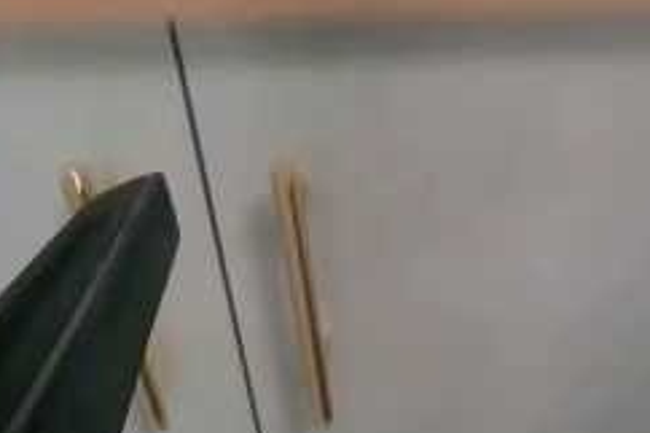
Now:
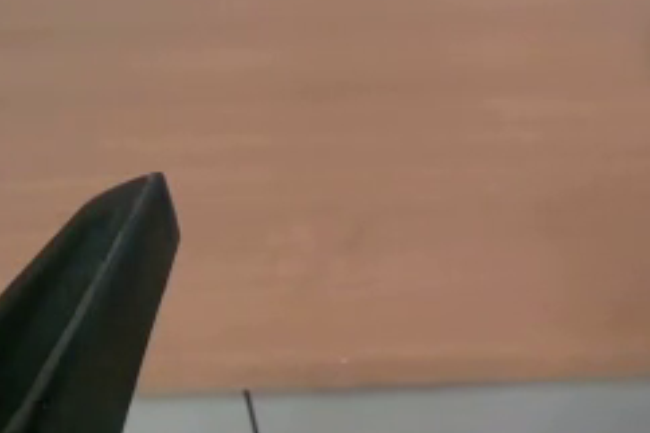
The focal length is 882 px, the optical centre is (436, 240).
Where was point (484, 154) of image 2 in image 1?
out of view
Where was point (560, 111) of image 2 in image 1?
out of view
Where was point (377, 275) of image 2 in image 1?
out of view
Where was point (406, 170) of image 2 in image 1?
out of view
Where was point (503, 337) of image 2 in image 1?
out of view
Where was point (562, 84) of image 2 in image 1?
out of view
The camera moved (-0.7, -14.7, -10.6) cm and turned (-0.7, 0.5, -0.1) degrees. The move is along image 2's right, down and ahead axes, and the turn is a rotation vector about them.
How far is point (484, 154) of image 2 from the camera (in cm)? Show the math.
In image 1: out of view, so can't triangulate
Depth ~ 52.9 cm
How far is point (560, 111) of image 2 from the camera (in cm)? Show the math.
In image 1: out of view, so can't triangulate
Depth ~ 57.1 cm
